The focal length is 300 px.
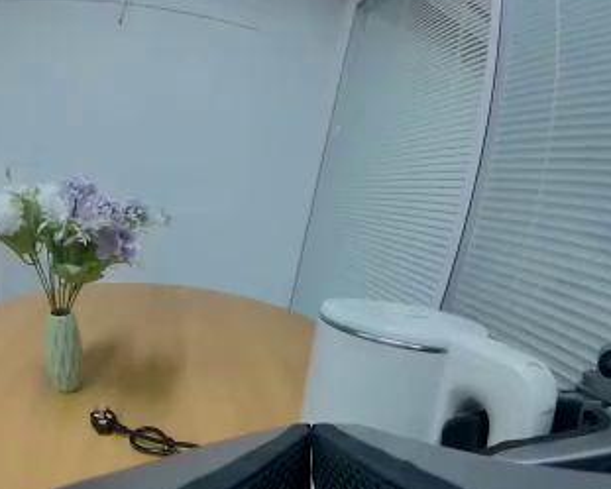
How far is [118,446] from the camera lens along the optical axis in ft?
0.934

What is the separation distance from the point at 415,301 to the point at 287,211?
1.089m

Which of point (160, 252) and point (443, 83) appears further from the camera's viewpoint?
point (160, 252)

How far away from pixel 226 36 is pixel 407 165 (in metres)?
1.483

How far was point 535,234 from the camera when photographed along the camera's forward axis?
51.6cm

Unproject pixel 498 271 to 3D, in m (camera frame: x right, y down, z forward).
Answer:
(0.421, 0.052, 0.583)

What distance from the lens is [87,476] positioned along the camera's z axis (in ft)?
0.745

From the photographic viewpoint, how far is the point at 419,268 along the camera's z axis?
2.679 feet

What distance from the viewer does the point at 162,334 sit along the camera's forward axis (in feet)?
1.958

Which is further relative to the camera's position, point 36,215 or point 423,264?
point 423,264

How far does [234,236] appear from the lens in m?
1.691

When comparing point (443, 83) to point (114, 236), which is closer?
point (114, 236)

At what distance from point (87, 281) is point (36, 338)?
0.298 m

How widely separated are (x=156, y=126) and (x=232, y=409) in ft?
5.501

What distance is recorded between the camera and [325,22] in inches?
69.70

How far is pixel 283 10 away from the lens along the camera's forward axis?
1716 mm

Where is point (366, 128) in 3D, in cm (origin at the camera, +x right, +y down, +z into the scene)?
(26.9, -52.2, 129.0)

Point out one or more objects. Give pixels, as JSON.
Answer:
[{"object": "kettle", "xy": [411, 370]}]
